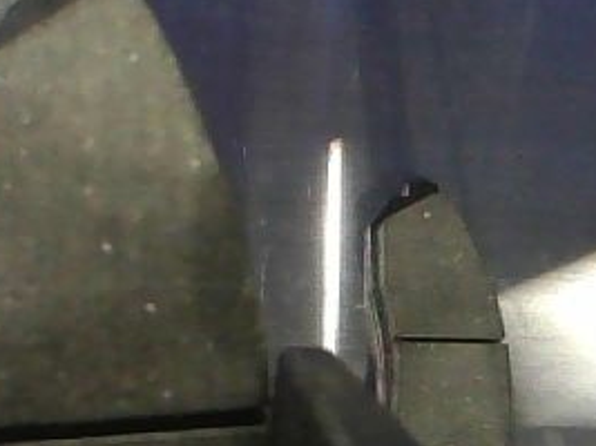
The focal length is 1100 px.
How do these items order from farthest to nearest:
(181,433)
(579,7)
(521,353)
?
(579,7) > (521,353) > (181,433)

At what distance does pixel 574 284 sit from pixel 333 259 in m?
0.075

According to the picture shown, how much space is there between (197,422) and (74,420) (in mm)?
14

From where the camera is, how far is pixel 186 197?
0.414 ft

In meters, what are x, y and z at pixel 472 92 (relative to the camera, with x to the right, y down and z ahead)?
(0.058, -0.045, 0.387)

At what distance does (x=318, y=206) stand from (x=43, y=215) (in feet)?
0.787

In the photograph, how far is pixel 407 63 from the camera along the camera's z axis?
0.384m

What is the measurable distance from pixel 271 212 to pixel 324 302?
3.3cm

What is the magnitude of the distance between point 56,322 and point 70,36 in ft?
0.109

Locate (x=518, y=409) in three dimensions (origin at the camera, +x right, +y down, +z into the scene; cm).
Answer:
(6.3, 5.4, 34.4)

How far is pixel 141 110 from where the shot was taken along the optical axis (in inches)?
4.98

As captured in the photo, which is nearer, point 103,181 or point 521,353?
point 103,181

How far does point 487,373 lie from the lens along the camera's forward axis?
33.6 centimetres

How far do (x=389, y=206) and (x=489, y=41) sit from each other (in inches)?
2.84

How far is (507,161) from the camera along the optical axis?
0.381m

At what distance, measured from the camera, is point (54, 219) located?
0.405 ft

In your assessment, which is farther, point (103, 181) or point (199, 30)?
point (199, 30)

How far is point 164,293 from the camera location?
0.124 meters

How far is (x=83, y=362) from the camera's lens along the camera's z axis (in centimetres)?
12.2

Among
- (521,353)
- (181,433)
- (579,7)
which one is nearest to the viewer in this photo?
(181,433)

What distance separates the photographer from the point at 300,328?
342mm

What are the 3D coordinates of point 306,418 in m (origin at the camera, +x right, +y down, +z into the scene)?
(0.001, 0.018, 0.107)

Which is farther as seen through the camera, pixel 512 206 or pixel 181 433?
pixel 512 206
